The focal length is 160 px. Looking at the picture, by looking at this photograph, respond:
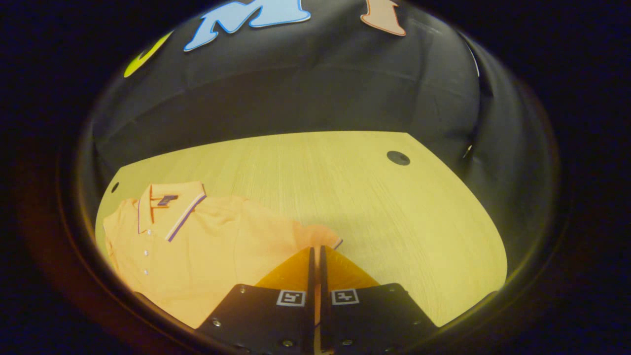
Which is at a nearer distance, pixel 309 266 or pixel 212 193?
pixel 309 266

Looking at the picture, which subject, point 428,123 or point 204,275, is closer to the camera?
point 204,275

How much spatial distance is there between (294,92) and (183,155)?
342 mm

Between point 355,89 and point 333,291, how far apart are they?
427 mm

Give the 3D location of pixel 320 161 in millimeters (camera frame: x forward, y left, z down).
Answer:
(276, -7, -40)

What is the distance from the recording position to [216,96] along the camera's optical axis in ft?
0.89

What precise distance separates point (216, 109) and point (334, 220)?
15.47 inches

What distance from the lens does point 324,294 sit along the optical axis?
0.218 feet

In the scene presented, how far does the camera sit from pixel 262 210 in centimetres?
19.2

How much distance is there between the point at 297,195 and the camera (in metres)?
0.21

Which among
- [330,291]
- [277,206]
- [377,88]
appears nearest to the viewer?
[330,291]

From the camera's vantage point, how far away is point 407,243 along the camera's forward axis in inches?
6.06

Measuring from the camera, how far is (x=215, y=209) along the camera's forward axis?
186 millimetres

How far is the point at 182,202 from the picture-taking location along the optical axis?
177mm

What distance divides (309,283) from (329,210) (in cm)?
12.2

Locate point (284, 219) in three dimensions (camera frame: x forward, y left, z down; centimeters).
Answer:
(18.3, 3.8, 5.2)

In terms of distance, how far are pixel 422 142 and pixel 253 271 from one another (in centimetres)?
54.8

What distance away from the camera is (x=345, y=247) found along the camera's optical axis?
15.6 cm

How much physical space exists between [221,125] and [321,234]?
38.2 cm

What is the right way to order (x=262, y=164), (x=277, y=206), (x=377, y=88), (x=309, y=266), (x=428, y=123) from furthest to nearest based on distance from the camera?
(x=428, y=123) → (x=377, y=88) → (x=262, y=164) → (x=277, y=206) → (x=309, y=266)

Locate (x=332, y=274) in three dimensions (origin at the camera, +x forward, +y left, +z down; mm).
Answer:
(90, -11, 72)

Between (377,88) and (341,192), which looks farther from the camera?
(377,88)

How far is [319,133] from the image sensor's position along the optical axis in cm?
36.9
